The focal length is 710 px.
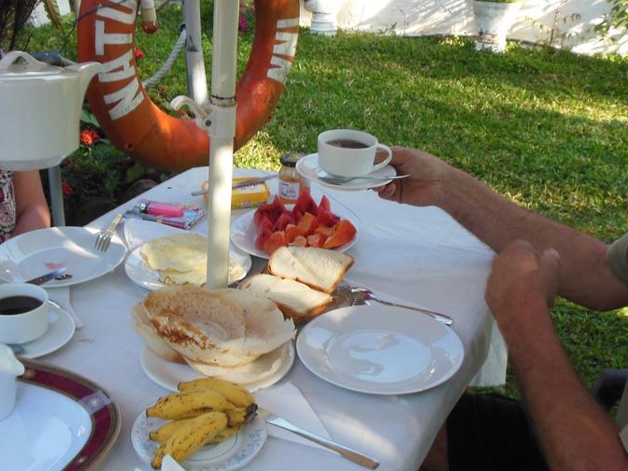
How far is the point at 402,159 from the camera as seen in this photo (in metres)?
1.94

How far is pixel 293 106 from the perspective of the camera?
5.85m

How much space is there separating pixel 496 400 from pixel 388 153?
0.69m

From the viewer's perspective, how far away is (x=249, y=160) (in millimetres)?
4767

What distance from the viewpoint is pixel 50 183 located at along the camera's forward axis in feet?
7.85

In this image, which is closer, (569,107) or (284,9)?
(284,9)

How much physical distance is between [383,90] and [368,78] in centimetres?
38

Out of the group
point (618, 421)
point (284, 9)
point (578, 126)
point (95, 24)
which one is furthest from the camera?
point (578, 126)

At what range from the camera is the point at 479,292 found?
5.41 ft

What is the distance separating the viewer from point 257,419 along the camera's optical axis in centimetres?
111

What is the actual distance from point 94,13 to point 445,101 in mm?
4437

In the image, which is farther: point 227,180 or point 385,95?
point 385,95

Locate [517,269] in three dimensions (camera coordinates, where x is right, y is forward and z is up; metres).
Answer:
(0.41, 1.49, -0.07)

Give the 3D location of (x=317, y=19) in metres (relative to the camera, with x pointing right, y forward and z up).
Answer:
(0.02, 8.29, 2.43)

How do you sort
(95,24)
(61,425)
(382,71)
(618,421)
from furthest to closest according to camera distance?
(382,71), (95,24), (618,421), (61,425)

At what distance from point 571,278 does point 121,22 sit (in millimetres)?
1587

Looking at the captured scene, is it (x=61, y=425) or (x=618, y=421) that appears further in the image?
(x=618, y=421)

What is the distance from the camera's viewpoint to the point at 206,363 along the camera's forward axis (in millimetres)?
1203

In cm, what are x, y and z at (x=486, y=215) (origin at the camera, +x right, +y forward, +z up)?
(44, 186, 5)

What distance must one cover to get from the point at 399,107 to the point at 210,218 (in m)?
4.85

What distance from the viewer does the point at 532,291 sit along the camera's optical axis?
142 cm

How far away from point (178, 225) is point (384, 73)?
5420 mm

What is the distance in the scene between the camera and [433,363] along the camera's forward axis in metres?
1.33
